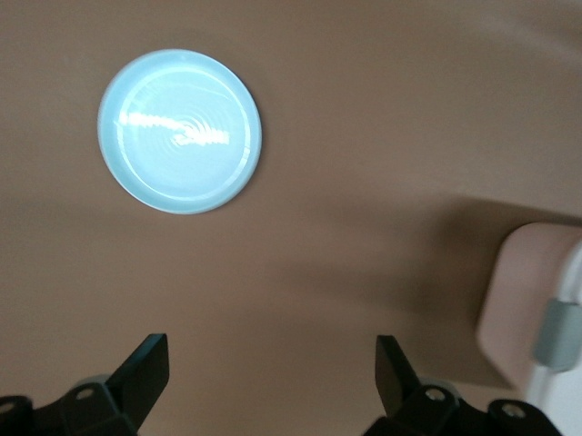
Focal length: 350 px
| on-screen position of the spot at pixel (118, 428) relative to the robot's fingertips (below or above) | Below |
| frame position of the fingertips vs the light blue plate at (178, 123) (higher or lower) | Lower |
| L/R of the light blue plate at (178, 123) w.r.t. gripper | Left |
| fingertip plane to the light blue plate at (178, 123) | 0.269 m |
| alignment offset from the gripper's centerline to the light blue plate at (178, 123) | Left 0.127 m, up 0.157 m |
